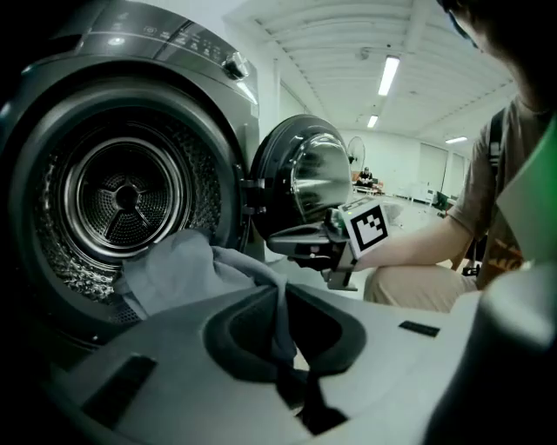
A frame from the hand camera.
Input: distance from camera to the point at [390, 162] (cm)? No need to be exact. Write numbers in words.
Output: Three hundred eighty-seven centimetres
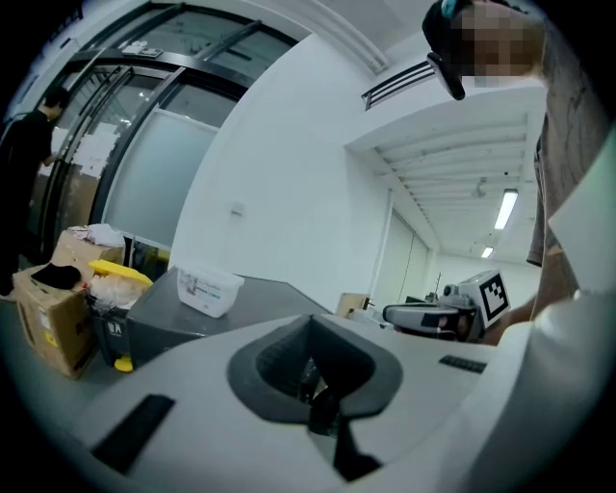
Input: distance from camera to the point at [275, 284] (cm)? No need to be exact. Write numbers in words.
Output: Seventy-five centimetres
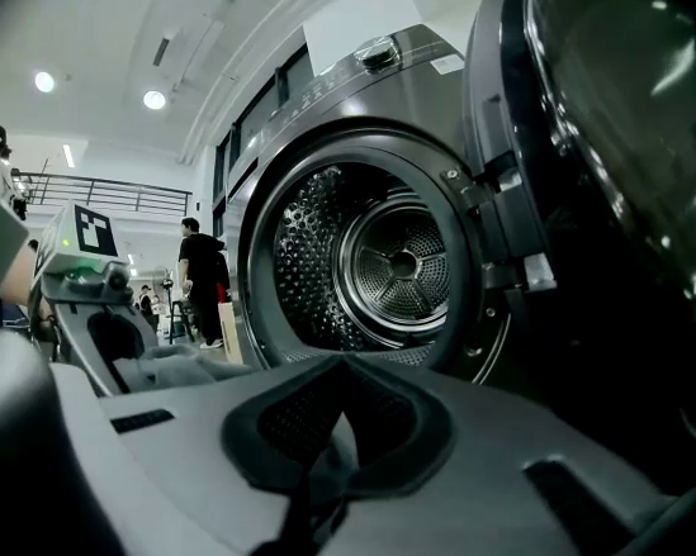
Input: distance from camera to the point at [427, 242] (cm)? No need to be exact. Write numbers in words.
Output: Sixty-two centimetres
